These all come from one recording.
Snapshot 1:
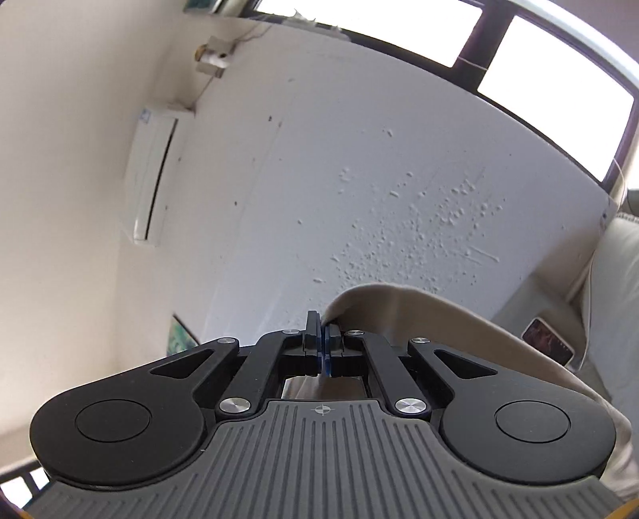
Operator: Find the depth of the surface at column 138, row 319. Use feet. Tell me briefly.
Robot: I'd say 6.4 feet.
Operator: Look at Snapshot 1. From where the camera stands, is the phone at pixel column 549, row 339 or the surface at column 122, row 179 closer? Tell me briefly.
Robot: Closer: the phone at pixel column 549, row 339
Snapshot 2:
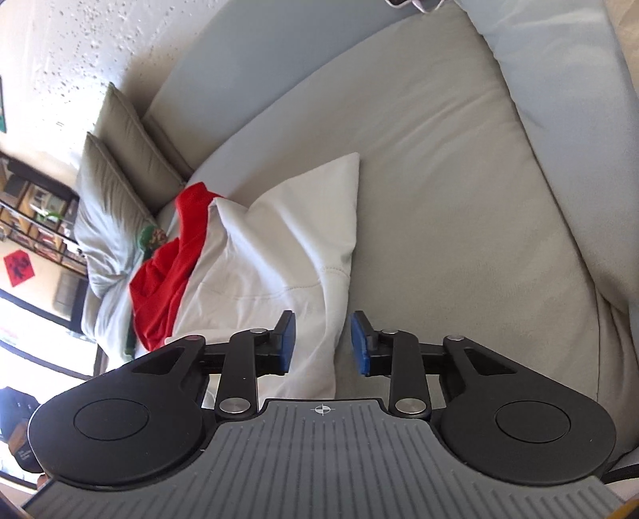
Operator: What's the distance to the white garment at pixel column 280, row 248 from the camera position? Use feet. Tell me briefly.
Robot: It's 0.7 feet away.
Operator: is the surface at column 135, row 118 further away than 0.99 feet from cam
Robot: yep
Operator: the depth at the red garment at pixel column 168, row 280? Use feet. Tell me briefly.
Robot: Maybe 1.3 feet.
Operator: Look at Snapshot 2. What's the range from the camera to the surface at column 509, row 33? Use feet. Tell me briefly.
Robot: Estimated at 0.6 feet.
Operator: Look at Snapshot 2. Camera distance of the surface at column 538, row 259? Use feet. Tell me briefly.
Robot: I'd estimate 0.4 feet.
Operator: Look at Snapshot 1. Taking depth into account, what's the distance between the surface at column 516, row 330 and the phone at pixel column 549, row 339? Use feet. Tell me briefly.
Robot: About 0.4 feet apart.
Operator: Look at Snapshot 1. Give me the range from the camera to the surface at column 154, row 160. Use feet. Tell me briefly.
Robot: About 4.5 feet.
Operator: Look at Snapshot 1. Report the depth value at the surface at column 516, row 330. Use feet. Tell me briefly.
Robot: It's 2.2 feet away.
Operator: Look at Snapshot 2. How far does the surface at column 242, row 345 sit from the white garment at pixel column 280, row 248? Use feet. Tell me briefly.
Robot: About 0.5 feet apart.
